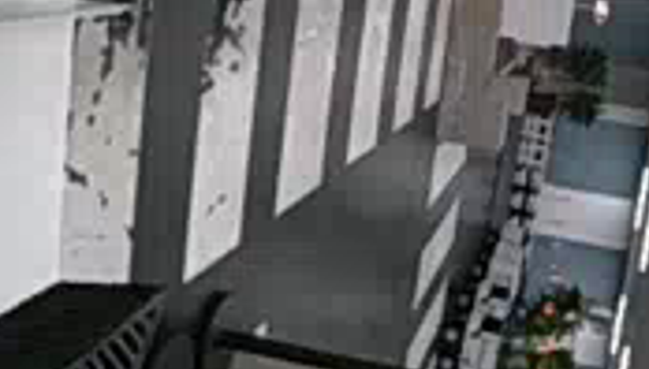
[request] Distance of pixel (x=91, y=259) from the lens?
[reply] 2.18 metres
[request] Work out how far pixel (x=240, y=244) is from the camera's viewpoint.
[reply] 3.10 metres
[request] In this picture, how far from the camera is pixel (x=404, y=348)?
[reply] 7.20 metres
